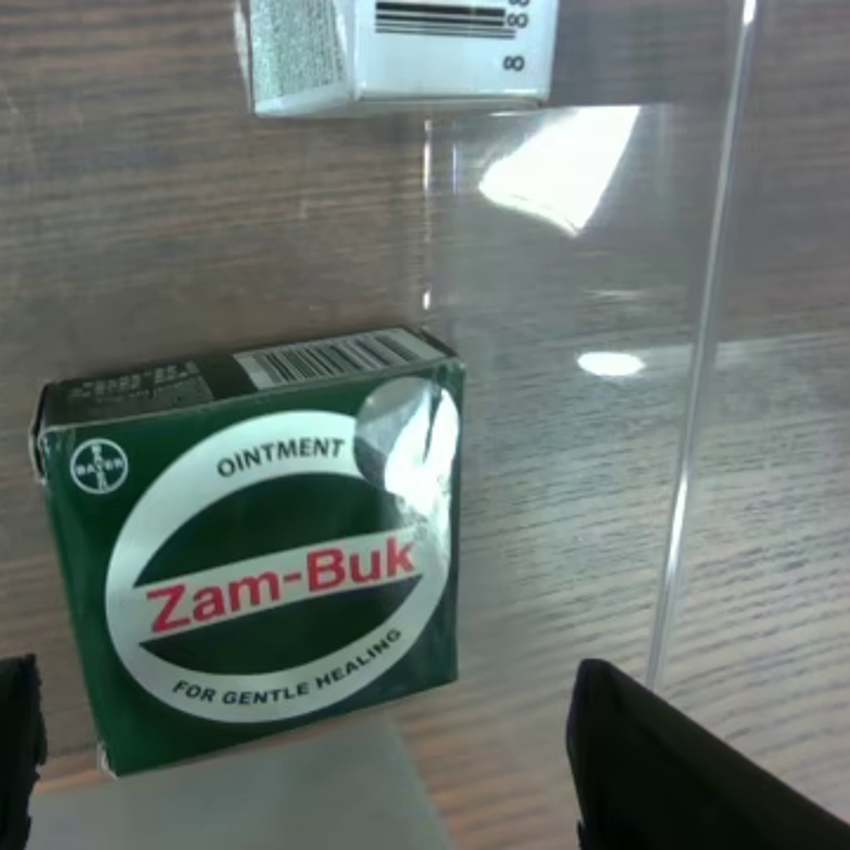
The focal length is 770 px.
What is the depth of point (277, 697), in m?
0.126
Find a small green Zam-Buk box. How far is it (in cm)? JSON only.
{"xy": [249, 468], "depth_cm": 11.1}
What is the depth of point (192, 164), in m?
0.125
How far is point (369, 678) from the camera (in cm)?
12.9
